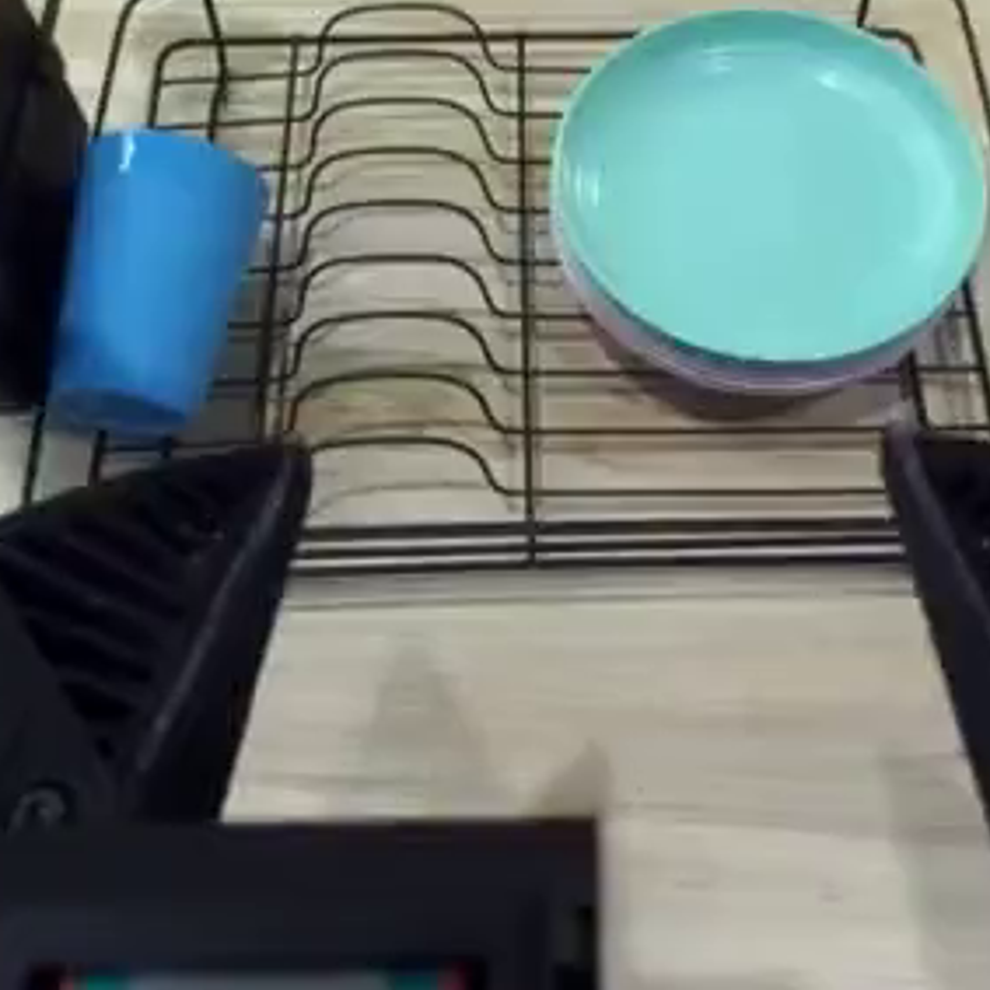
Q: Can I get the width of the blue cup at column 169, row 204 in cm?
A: 6.0 centimetres
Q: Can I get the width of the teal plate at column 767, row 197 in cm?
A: 17.4 centimetres
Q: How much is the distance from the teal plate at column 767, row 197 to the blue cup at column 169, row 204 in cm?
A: 23.8 centimetres
